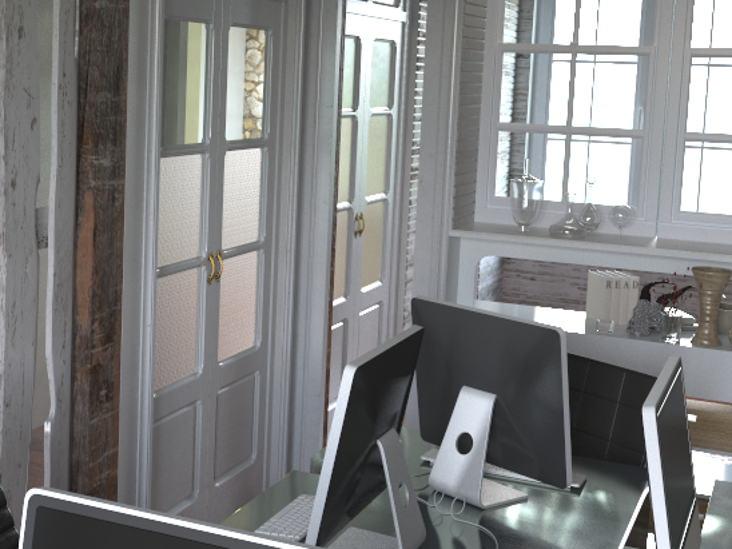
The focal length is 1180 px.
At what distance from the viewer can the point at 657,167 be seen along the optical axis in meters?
4.78

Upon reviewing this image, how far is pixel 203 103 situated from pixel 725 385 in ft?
7.07

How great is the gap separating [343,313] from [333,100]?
124 cm

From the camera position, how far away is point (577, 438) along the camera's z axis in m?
3.94

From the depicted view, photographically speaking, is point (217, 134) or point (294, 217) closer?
point (217, 134)

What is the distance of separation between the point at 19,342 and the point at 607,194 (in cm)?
259

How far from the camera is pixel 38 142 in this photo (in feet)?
10.5

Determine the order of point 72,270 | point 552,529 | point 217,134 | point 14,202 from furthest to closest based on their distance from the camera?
point 217,134 → point 72,270 → point 14,202 → point 552,529

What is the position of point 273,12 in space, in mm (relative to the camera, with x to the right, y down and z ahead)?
(-363, -1029, 4591)

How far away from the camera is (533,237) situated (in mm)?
4653

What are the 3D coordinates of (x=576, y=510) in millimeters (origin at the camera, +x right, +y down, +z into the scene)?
(523, 592, 3090)

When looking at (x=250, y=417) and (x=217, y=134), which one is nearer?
(x=217, y=134)

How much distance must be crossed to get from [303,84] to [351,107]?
0.75 meters

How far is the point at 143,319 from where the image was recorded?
3782mm

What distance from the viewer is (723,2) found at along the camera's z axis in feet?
15.2

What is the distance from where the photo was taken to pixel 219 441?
4.57 meters

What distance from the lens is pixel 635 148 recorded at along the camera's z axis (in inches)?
190

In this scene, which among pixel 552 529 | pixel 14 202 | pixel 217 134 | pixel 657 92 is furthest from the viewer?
pixel 657 92

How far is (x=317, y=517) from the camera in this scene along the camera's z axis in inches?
98.1

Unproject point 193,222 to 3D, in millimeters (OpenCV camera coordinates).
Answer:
(-616, -185, 4178)

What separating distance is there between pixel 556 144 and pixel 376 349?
2.56 m

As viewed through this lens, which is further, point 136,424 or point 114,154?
point 136,424

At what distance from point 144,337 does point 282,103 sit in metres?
1.36
